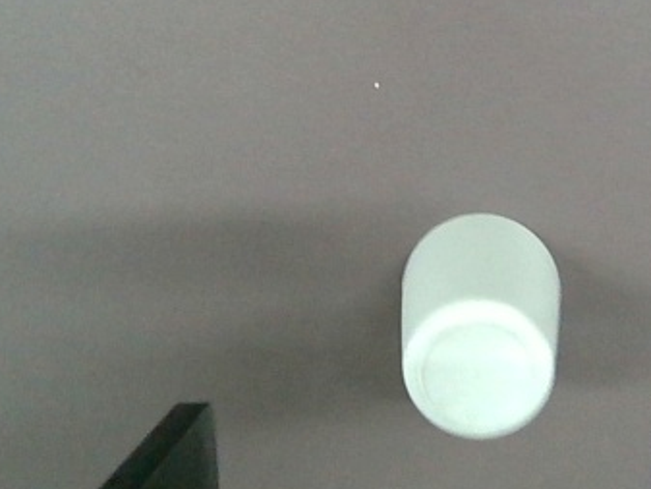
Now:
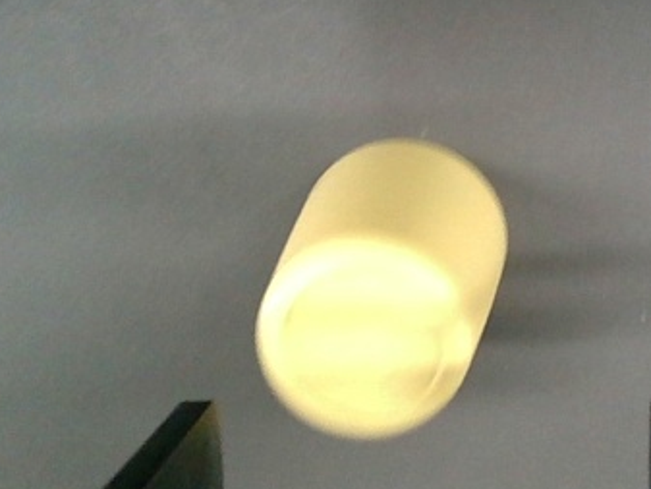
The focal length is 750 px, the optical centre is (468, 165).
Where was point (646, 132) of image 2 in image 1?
out of view
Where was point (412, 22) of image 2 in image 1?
out of view
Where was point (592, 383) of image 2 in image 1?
out of view
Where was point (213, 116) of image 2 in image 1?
out of view
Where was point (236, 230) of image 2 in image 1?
out of view
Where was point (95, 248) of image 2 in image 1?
out of view
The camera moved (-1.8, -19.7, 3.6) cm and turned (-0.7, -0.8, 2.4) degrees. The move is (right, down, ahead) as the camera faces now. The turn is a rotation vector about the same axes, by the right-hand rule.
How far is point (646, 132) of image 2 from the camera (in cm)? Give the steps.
Same point in image 1: out of view, so can't triangulate
Depth ≈ 26.5 cm
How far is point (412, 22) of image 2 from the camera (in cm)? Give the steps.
Same point in image 1: out of view, so can't triangulate
Depth ≈ 25.9 cm
